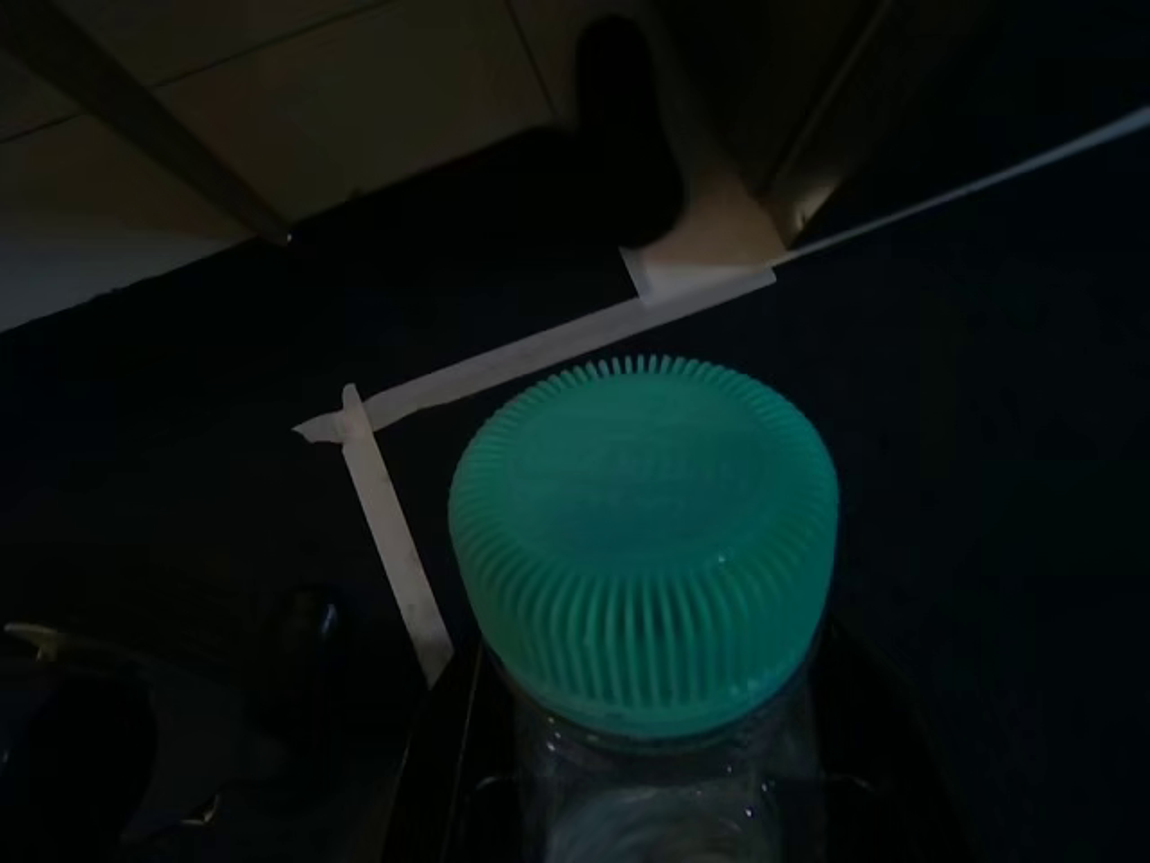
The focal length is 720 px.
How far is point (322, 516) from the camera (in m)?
0.611
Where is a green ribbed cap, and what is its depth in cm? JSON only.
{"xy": [644, 504], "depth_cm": 6.6}
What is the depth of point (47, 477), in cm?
62.3
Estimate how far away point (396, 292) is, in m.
0.622
